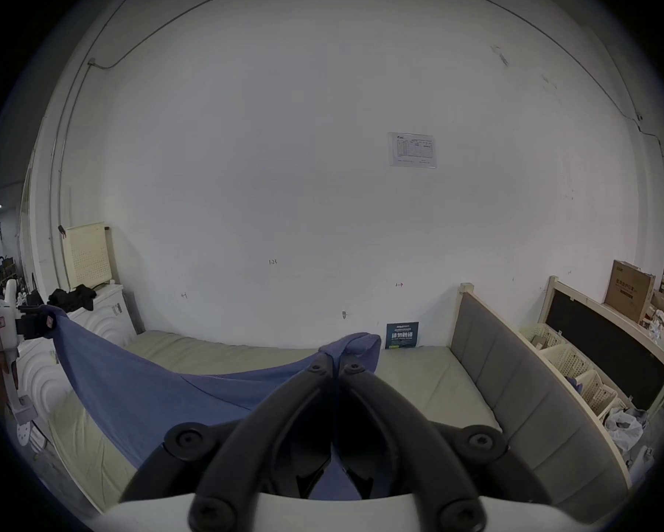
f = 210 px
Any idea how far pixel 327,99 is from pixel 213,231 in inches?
roughly 34.1 in
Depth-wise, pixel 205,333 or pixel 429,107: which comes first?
pixel 429,107
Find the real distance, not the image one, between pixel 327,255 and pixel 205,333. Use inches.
roughly 37.0 in
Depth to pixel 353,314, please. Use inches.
roughly 41.2 in
